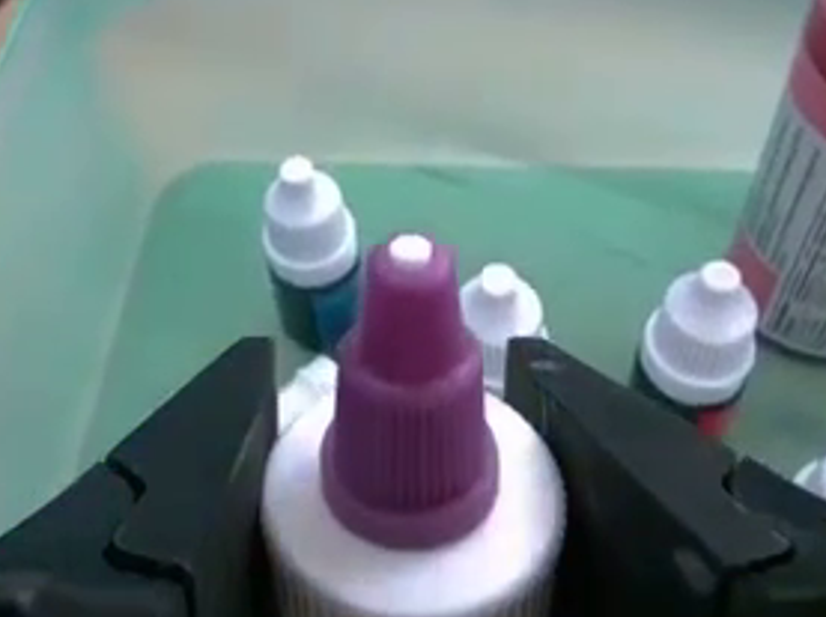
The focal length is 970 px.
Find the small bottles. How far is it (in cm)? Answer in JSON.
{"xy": [696, 335], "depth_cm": 16.0}
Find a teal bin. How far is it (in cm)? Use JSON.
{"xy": [84, 61], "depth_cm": 21.6}
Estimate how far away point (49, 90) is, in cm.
20.2
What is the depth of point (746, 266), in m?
0.192
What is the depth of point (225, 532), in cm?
7.0
